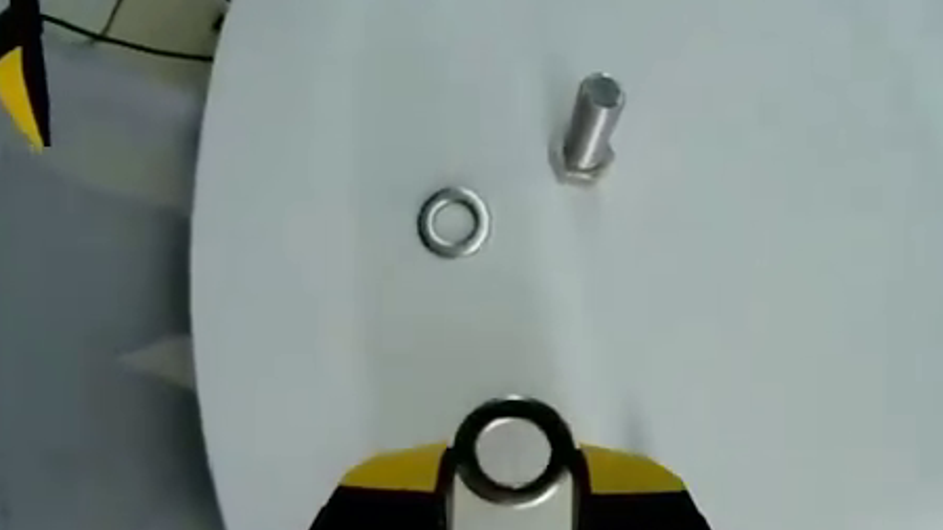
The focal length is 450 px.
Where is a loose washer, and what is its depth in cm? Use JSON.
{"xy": [455, 223], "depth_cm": 21.9}
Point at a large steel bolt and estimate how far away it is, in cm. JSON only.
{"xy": [591, 126], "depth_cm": 17.4}
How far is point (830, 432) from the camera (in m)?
0.19
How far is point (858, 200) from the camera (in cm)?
21.7
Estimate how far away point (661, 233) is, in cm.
21.5
